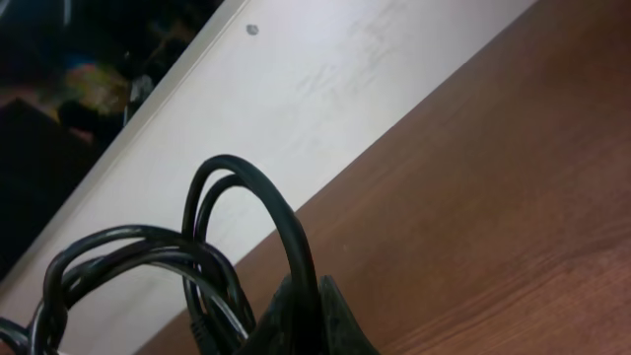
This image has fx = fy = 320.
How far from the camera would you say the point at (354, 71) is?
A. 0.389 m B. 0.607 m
B
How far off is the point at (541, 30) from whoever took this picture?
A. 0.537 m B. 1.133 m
A
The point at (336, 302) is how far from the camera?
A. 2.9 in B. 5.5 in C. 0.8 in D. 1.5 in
A
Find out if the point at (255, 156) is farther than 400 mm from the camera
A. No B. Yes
B
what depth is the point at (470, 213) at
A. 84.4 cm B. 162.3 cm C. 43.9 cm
C
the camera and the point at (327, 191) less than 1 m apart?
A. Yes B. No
A
